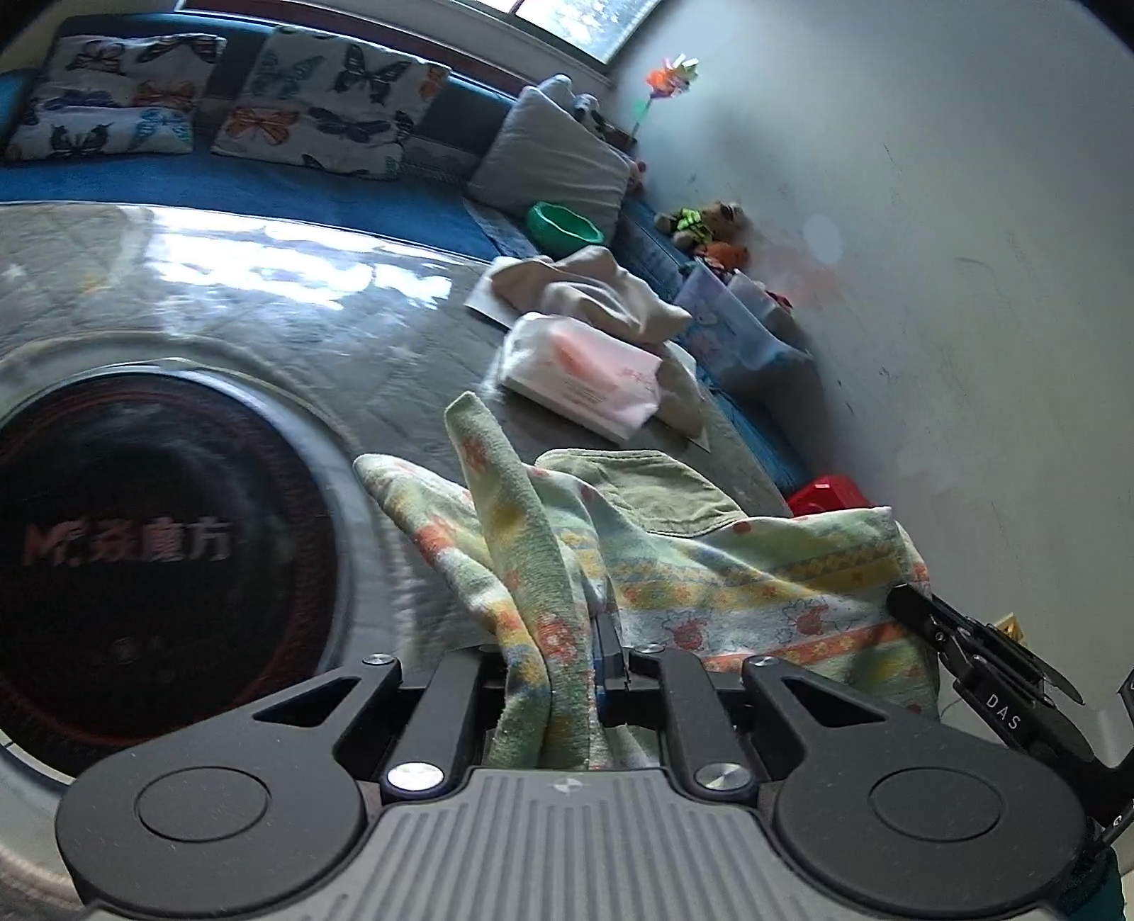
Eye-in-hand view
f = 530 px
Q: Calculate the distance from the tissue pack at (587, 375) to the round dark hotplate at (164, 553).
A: 13.4 inches.
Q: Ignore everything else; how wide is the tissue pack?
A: 3.2 inches.
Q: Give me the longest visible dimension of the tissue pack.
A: 5.8 inches.
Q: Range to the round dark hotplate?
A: 8.1 inches.
